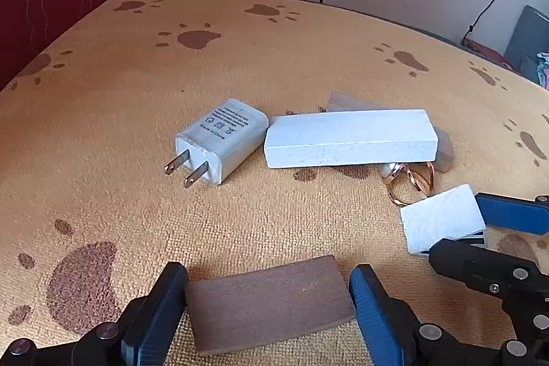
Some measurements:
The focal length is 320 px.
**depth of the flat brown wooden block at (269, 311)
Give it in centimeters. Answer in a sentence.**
Looking through the camera, the flat brown wooden block at (269, 311) is about 11 centimeters away.

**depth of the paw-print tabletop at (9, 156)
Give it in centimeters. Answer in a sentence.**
Looking through the camera, the paw-print tabletop at (9, 156) is about 15 centimeters away.

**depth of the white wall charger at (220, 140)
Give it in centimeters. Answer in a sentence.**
Looking through the camera, the white wall charger at (220, 140) is about 15 centimeters away.

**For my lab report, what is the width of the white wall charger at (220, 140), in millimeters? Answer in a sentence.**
The physical width of the white wall charger at (220, 140) comes out to 31 millimeters.

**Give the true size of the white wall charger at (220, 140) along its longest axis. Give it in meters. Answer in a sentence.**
The longest visible dimension of the white wall charger at (220, 140) is 0.05 meters.

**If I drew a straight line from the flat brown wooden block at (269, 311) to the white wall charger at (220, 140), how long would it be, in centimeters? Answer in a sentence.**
In the real scene, the flat brown wooden block at (269, 311) and the white wall charger at (220, 140) are separated by 8 centimeters, point to point.

